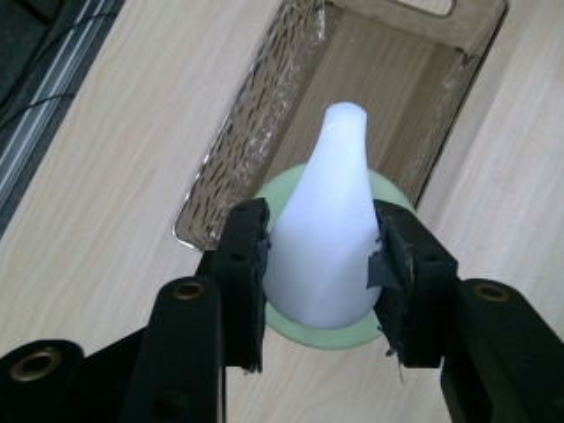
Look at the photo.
<question>At what distance from the camera does the point at (519, 238) appear? (in centimeters)</question>
<answer>32.3</answer>
<question>At what distance from the camera does the point at (436, 104) appear? (in centimeters)</question>
<answer>34.2</answer>
<question>At what distance from the camera does the point at (346, 230) appear? (in centimeters)</question>
<answer>9.3</answer>
